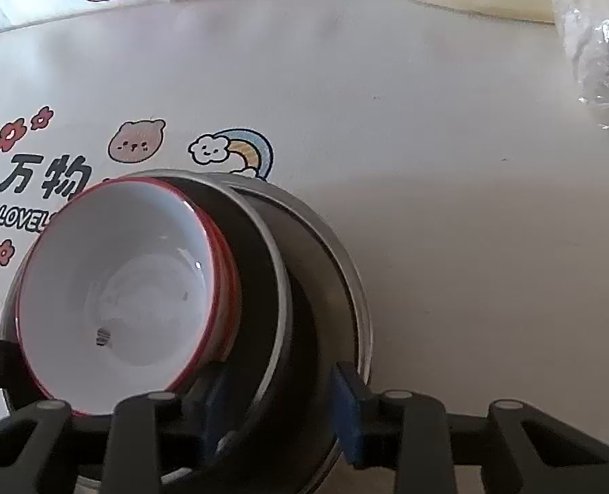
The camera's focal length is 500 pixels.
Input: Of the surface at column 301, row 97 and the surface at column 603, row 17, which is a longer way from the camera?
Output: the surface at column 301, row 97
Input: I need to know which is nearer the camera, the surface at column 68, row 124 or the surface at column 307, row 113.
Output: the surface at column 307, row 113
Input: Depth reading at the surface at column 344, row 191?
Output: roughly 25.1 cm
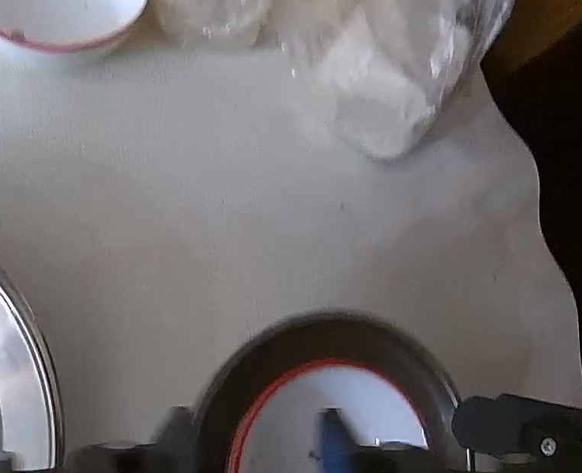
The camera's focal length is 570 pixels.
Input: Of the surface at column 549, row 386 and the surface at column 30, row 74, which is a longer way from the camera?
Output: the surface at column 549, row 386
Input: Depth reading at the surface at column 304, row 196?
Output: roughly 29.4 cm
